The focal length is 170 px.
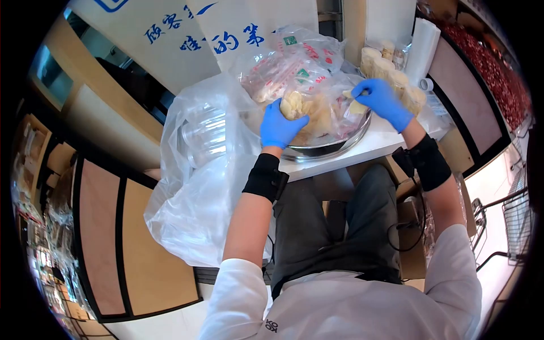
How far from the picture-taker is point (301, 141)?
1.754 feet

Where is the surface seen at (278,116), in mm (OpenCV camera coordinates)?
(7, -127, 407)

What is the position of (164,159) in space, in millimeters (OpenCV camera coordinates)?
(-327, -26, 436)

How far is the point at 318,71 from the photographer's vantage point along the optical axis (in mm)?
594

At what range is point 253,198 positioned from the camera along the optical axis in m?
0.34

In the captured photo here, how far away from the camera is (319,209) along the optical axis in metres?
0.54

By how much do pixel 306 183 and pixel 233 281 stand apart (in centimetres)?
38.6

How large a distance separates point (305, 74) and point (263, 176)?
1.500 feet

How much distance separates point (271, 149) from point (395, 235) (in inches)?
17.70

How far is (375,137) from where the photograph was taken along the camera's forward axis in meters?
0.47

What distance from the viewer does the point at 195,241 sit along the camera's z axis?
0.30m

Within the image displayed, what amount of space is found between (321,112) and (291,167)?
0.620 ft

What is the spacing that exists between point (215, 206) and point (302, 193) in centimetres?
29.3

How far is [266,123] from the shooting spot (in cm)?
41.7

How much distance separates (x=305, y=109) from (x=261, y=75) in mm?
290

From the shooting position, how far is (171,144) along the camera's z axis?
1.417 ft

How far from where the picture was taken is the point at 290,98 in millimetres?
396

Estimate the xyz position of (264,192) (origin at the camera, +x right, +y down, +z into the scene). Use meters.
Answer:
(-0.022, 0.047, 0.349)
